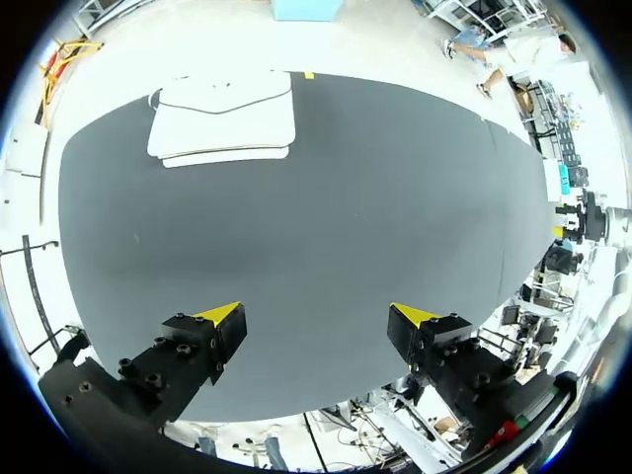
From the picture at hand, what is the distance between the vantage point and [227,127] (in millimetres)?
217

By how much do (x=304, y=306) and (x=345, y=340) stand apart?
11.1cm

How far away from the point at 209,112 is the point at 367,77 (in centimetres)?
31.3

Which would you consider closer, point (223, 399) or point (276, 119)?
point (276, 119)

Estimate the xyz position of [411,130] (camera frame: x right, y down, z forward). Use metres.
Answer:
(0.197, -0.215, 0.362)

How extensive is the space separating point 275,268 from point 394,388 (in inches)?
51.92

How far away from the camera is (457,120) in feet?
1.321

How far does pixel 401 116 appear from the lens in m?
0.354

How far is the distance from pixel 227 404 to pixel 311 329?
26.8 centimetres

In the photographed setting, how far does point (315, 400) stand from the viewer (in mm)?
354

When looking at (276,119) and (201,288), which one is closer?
(276,119)

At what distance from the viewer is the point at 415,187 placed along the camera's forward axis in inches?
14.57

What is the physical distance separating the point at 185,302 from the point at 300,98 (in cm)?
39.1

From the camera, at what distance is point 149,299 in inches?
10.25

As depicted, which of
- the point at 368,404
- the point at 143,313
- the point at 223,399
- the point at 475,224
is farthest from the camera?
the point at 368,404

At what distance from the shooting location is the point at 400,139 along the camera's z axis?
35.5cm

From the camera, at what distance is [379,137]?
1.127 feet

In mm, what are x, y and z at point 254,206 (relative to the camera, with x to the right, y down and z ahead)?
(-91, -42, 299)

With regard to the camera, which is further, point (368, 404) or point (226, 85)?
point (368, 404)

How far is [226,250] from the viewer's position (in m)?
0.293

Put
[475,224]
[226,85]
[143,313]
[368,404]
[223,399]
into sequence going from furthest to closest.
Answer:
[368,404] > [475,224] > [223,399] > [143,313] > [226,85]

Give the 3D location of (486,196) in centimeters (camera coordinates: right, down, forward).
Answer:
(49.0, -11.2, 44.5)

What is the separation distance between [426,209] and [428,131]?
17.9 cm
